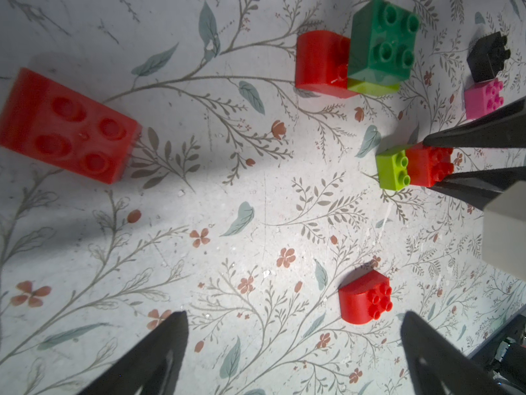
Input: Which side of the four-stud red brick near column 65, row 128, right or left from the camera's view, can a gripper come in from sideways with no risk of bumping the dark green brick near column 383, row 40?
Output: left
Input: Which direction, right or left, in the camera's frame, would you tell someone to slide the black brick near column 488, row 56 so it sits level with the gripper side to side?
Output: left
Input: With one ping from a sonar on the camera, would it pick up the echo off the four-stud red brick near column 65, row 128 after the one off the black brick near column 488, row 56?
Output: no
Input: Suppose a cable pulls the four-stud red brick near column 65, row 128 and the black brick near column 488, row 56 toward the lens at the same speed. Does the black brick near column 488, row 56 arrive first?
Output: no
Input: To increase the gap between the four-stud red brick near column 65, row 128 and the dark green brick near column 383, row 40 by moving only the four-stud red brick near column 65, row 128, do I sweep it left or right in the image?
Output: left
